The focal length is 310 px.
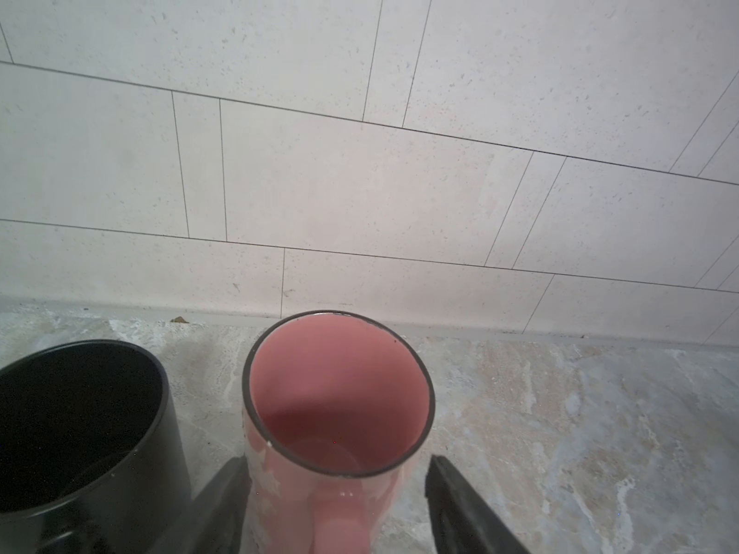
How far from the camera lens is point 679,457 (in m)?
0.308

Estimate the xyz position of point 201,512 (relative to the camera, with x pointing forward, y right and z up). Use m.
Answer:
(0.062, -0.037, -0.048)

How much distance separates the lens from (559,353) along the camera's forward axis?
396 mm

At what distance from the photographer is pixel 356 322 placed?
6.77 inches

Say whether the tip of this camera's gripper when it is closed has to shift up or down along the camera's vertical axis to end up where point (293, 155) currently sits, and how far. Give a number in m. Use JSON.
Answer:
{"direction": "up", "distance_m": 0.161}

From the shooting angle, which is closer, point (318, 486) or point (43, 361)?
point (318, 486)

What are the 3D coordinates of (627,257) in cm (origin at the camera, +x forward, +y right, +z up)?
(42.2, 31.7, 2.1)

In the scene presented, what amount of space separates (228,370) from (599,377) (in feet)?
1.331

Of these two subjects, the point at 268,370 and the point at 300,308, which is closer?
the point at 268,370

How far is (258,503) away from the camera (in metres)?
0.133

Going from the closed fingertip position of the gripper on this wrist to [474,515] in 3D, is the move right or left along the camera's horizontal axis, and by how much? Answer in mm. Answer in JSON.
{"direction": "right", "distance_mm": 34}

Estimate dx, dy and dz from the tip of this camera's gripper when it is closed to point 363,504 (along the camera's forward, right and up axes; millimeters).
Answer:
(15, 9, -19)

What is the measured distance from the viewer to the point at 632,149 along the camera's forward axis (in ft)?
1.149

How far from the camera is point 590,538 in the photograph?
0.226 m

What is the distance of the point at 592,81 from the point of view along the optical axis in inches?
12.17

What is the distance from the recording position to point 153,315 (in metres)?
0.315

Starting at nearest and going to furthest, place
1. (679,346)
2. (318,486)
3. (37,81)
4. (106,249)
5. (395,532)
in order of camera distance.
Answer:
(318,486) → (395,532) → (37,81) → (106,249) → (679,346)

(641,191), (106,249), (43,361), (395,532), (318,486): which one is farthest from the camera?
(641,191)

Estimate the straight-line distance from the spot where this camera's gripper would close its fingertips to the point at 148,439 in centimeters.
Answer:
8.5

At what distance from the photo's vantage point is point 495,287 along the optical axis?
410mm

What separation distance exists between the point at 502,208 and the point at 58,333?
1.497 feet

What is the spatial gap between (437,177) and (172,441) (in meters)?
0.299

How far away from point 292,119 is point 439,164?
0.145m

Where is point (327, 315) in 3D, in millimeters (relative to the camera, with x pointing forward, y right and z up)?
(168, -24, -21)

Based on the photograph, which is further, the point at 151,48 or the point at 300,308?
the point at 300,308

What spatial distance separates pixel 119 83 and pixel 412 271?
1.041 feet

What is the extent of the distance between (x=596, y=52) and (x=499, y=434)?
31.9 cm
